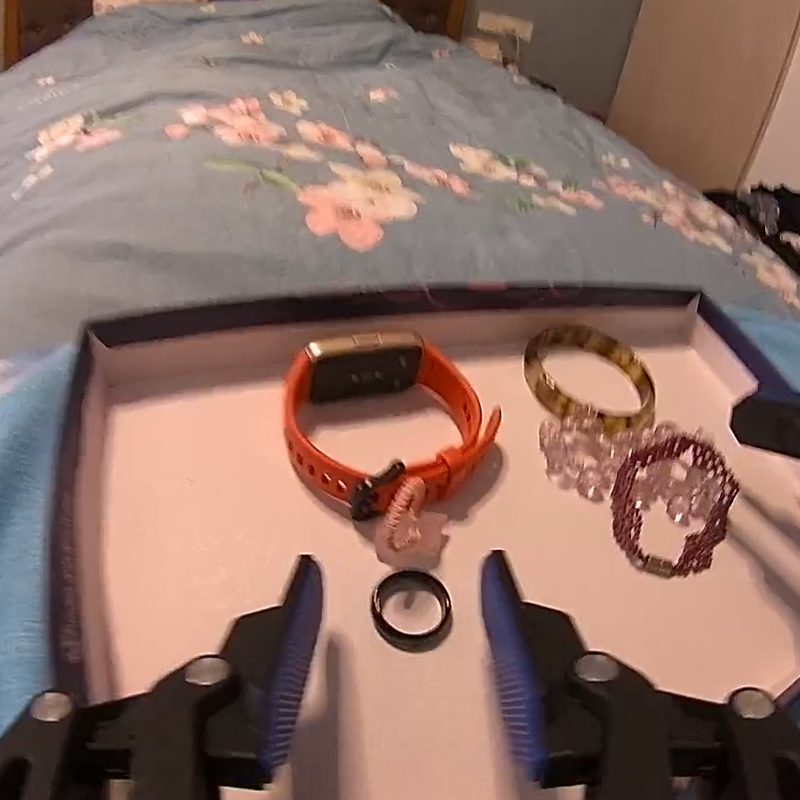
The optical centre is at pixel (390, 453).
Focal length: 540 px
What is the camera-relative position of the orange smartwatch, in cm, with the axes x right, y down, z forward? -1.8, -2.2, 18.3
